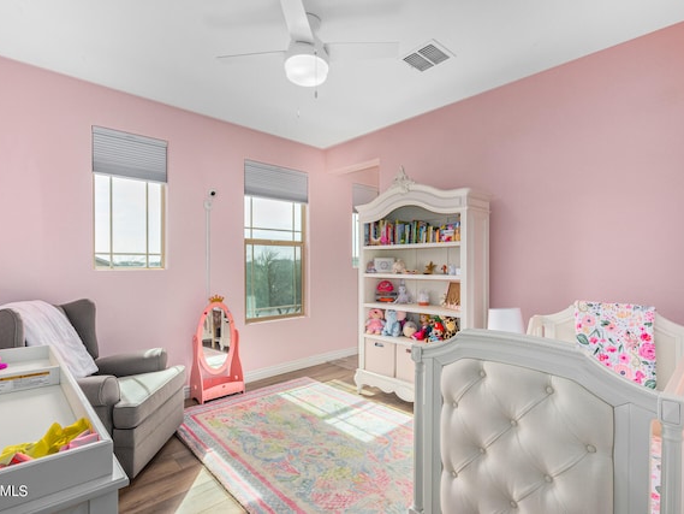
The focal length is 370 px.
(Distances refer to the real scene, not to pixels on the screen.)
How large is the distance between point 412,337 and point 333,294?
5.00 ft

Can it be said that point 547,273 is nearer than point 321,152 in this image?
Yes

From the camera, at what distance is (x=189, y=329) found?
3291 mm

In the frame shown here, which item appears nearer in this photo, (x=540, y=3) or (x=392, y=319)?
(x=540, y=3)

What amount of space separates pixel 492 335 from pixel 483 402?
0.73 ft

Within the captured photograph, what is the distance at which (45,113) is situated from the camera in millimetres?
2549

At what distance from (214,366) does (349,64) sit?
106 inches

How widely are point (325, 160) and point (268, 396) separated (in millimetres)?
2725

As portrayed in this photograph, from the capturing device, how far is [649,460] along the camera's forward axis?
0.95 m

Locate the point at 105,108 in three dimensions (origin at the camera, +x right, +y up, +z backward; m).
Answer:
(-1.87, 1.17, -2.82)

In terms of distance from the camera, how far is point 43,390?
1.30 m

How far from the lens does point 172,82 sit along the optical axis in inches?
108

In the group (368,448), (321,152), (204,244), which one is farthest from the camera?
(321,152)

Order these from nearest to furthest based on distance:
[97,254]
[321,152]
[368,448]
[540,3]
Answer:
[540,3], [368,448], [97,254], [321,152]

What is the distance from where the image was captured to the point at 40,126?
2527mm

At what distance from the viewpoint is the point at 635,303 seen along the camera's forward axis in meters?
2.32

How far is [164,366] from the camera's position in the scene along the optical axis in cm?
258

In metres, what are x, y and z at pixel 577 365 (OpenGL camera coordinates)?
(0.66, -0.30, -1.05)

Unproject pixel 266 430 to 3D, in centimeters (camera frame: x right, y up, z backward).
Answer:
(-55, -125, -262)

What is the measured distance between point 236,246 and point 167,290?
0.77m

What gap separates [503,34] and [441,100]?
93 centimetres

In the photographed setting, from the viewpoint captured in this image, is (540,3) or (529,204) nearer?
(540,3)

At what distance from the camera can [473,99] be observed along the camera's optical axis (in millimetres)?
3076
